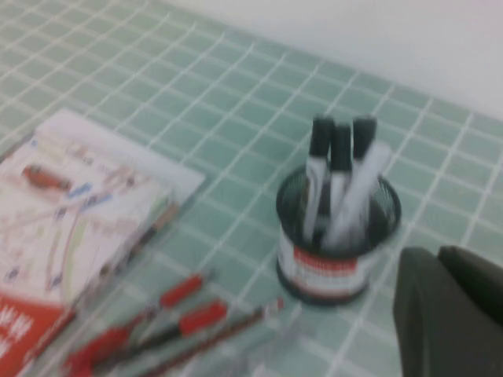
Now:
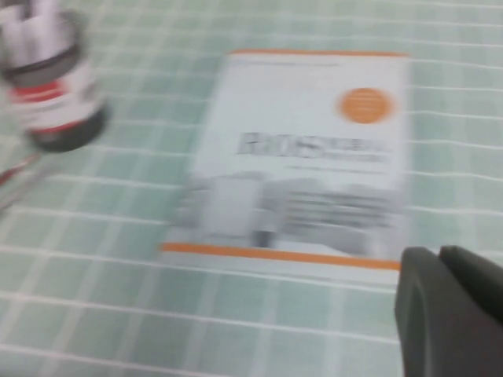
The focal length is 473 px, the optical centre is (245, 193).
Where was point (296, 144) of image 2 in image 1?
out of view
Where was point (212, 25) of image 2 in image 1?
[498, 187]
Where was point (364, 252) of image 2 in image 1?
out of view
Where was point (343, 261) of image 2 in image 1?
out of view
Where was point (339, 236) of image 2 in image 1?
out of view
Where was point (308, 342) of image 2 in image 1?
out of view
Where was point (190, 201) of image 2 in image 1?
out of view
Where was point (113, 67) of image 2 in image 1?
hidden
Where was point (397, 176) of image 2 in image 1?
out of view
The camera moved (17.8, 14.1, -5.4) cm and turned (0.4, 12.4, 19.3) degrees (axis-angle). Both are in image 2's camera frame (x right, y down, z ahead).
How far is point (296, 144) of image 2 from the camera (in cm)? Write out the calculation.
Same point in image 1: out of view, so can't triangulate
Depth ≈ 44.2 cm
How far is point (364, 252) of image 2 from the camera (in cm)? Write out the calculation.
Same point in image 1: out of view, so can't triangulate
Depth ≈ 36.2 cm
